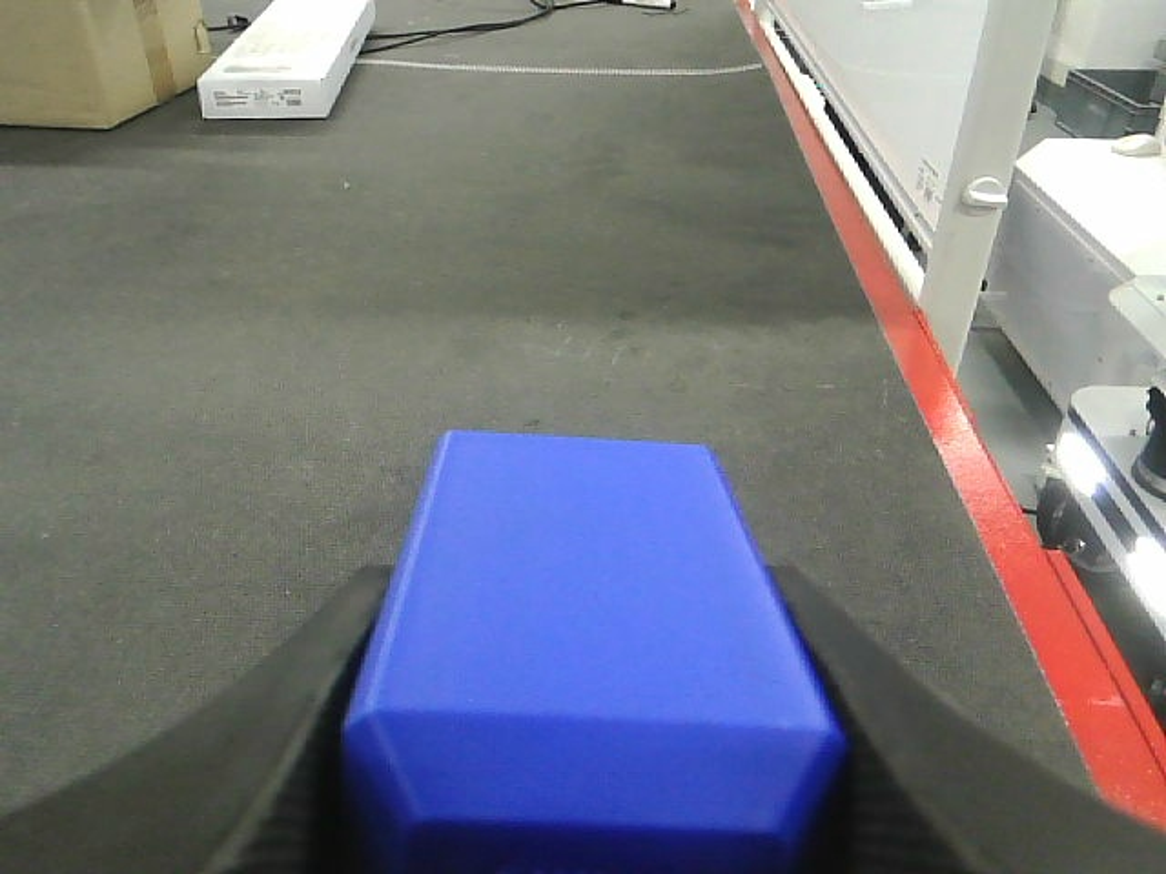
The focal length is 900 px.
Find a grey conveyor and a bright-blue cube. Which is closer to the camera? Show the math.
Grey conveyor: at (252, 314), depth ≈ 64.6 cm
Bright-blue cube: at (589, 700), depth ≈ 8.6 cm
Depths: 8.6 < 64.6
Closer to the camera: bright-blue cube
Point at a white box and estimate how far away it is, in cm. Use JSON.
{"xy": [285, 68], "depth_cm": 105.2}
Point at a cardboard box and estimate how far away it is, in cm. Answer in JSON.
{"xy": [82, 62], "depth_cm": 95.8}
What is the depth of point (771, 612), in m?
0.100
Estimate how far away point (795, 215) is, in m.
0.807
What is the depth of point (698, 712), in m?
0.085
